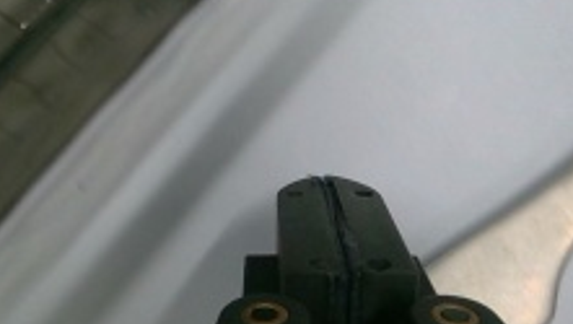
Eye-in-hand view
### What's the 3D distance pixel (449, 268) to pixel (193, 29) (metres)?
About 0.078m

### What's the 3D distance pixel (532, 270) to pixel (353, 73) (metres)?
About 0.055m

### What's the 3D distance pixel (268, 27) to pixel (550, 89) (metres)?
About 0.063m

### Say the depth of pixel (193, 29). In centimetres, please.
About 13.2cm

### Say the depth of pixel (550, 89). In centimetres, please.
About 12.2cm

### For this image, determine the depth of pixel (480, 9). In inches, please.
About 5.1in

